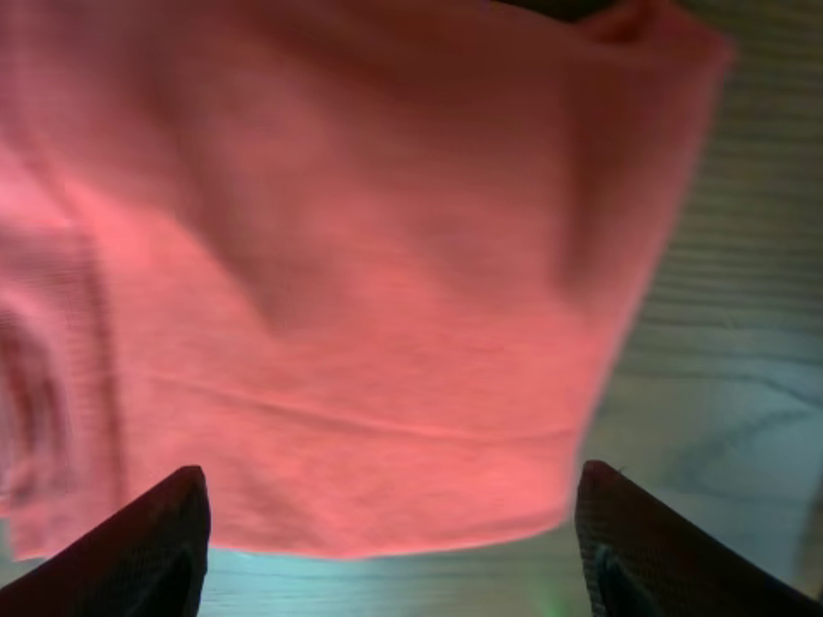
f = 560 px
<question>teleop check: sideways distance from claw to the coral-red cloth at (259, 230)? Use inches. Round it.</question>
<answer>1 inch to the left.</answer>
